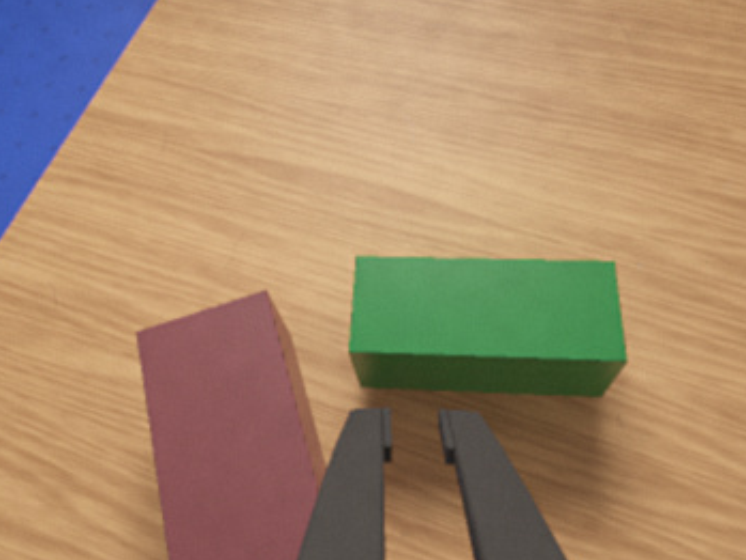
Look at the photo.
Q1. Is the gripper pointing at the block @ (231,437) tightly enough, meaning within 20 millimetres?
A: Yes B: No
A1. B

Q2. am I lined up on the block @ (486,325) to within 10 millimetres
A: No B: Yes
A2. A

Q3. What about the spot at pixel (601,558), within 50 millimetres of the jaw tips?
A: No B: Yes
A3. A

